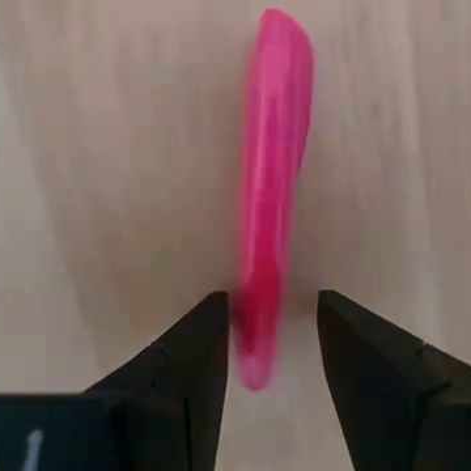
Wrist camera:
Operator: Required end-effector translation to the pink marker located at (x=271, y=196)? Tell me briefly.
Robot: Estimate: 0.2 cm left, 3.1 cm up and 0.0 cm back.
